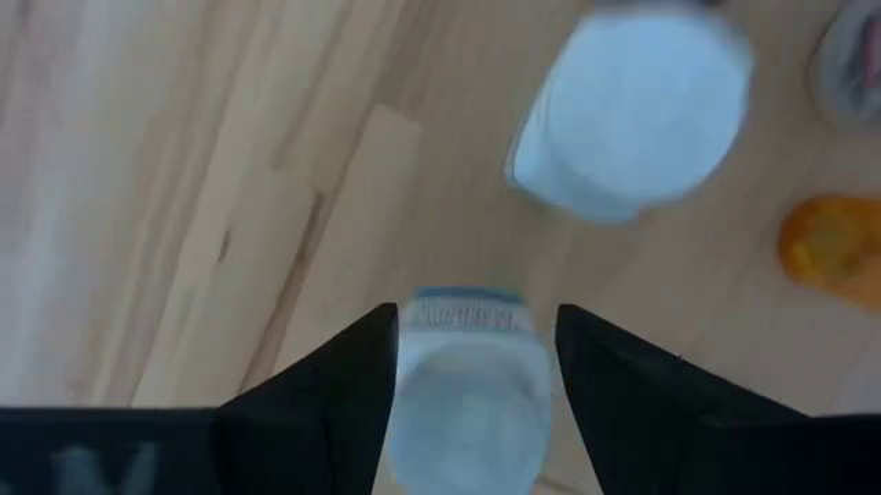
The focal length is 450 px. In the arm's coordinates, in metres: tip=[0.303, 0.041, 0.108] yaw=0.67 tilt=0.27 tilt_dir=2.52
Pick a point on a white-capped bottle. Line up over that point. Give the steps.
White-capped bottle: at (468, 411)
Where the gripper would land: (483, 282)
Error right in the image: about -0.004 m
Error up in the image: about -0.021 m
Image right, in the arm's axes = (cos(yaw), sin(yaw)) = (cos(0.67), sin(0.67)) = (0.784, 0.621)
Image up, in the arm's axes = (-sin(yaw), cos(yaw)) = (-0.621, 0.784)
Move = error right * image right + error up * image up = -0.004 * (0.784, 0.621) + (-0.021) * (-0.621, 0.784) = (0.010, -0.019) m
Target = tip + move = (0.303, 0.041) + (0.010, -0.019) = (0.313, 0.022) m
Length of the move = sqrt(0.010^2 + (-0.019)^2) = 0.021 m
Lined up before the move (within 0.02 m)? 0.021 >= 0.02, so no
